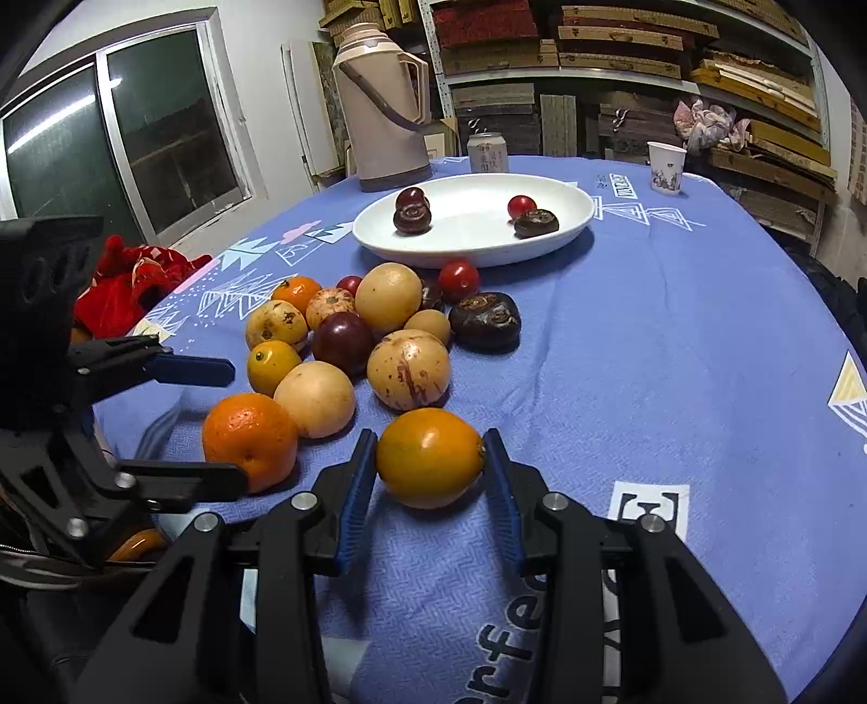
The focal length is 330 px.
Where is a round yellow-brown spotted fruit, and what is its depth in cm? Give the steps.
Location: (407, 367)
Edges: (367, 370), (450, 370)
Span in pixels = 450 - 367 = 83 px
Physical span: about 4.2 cm
Distance from the camera = focal length * physical span / span in pixels = 330 * 4.2 / 83 = 16.7 cm
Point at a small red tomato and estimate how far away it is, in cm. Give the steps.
Location: (459, 277)
Edges: (441, 287), (477, 271)
Span in pixels = sqrt((477 - 441)^2 + (287 - 271)^2) = 39 px
Physical span: about 2.9 cm
Distance from the camera = focal length * physical span / span in pixels = 330 * 2.9 / 39 = 24.5 cm
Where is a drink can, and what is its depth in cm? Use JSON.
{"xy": [486, 148], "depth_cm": 44.6}
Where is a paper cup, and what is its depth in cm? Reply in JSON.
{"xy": [666, 160], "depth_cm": 35.7}
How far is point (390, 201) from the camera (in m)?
0.391
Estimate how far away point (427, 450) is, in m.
0.104
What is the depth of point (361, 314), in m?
0.207
